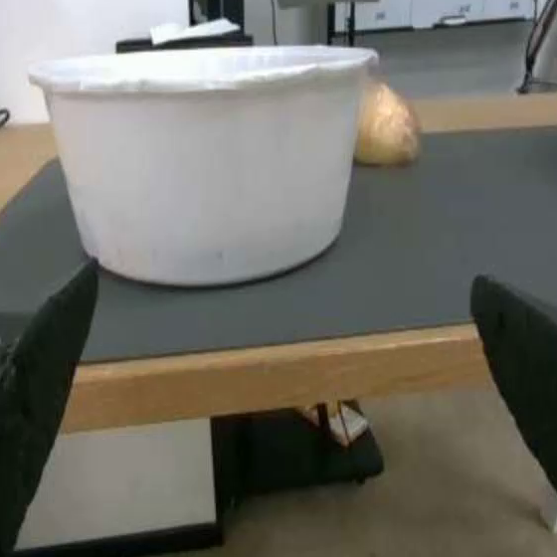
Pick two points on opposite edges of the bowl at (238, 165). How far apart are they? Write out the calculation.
Physical size: about 17.8 cm
Edges: (64, 175), (352, 159)
Apparent size = sqrt((352 - 64)^2 + (175 - 159)^2) = 288 px
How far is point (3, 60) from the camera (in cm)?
78.7
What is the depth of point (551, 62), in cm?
200.8
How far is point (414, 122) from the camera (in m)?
0.501
